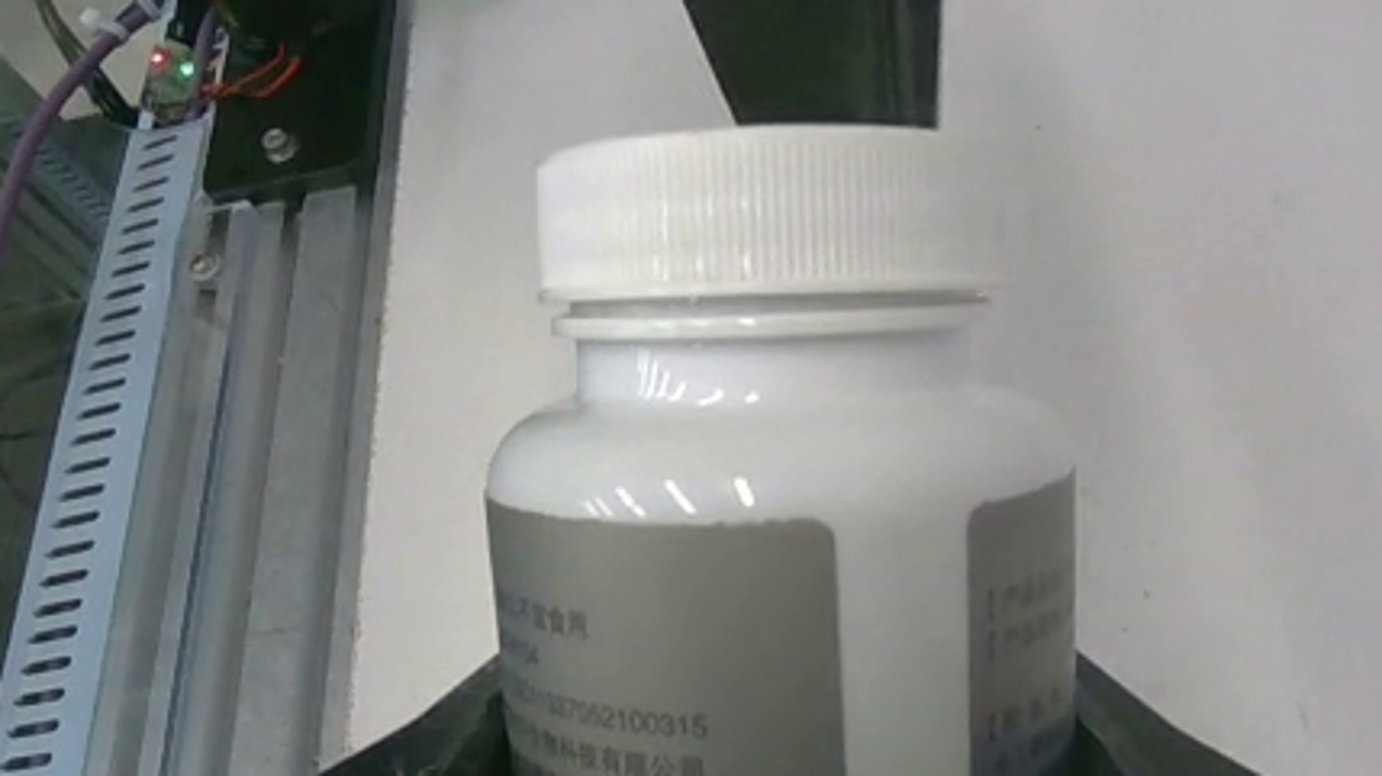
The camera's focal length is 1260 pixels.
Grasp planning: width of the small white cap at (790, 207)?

From the image, the width of the small white cap at (790, 207) is estimated at 1.2 centimeters.

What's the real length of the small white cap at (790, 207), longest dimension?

From one end to the other, the small white cap at (790, 207) is roughly 3.6 centimeters.

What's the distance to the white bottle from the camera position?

From the lens, the white bottle is about 8.8 centimeters away.

